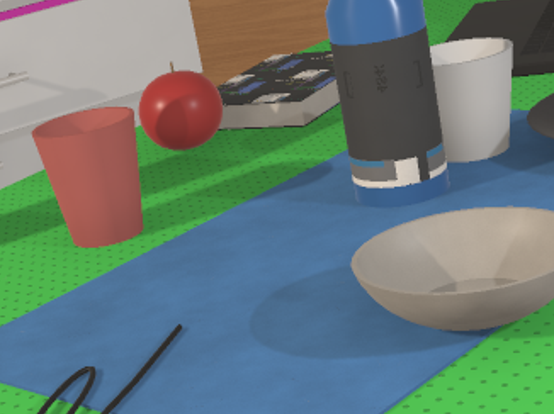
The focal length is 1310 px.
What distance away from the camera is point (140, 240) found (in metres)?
0.974

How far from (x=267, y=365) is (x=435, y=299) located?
4.06 inches

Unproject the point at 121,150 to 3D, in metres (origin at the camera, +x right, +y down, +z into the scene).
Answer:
(-0.114, -0.042, 0.956)

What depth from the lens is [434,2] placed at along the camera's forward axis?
1.675 m

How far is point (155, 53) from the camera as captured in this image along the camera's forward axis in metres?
1.773

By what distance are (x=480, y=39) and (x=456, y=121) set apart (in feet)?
0.276

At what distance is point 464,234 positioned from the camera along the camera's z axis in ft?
2.589

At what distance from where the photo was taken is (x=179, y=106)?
1160mm

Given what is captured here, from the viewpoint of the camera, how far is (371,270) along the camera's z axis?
75.6cm

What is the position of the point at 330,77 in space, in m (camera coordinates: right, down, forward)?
(0.051, -0.125, 1.264)

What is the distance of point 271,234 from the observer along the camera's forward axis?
926 millimetres

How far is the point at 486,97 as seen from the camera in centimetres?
98.6

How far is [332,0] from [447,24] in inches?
25.02
